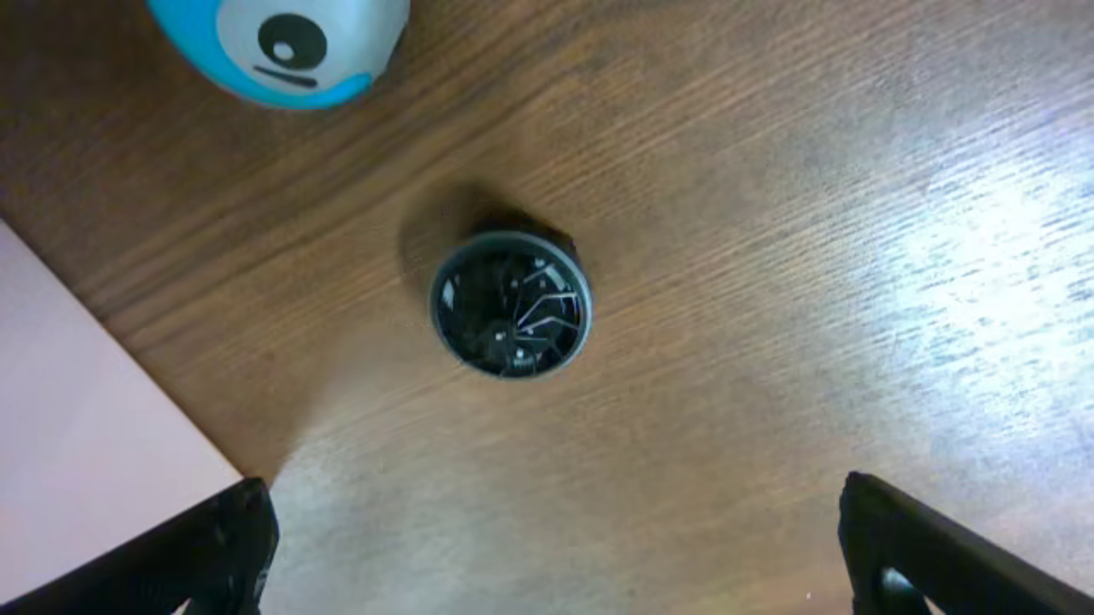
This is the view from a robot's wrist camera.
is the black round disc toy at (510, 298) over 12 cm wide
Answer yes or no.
no

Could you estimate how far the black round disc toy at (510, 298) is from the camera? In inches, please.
6.8

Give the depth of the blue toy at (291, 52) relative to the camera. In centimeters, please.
12.1

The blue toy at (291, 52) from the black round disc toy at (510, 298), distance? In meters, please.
0.087

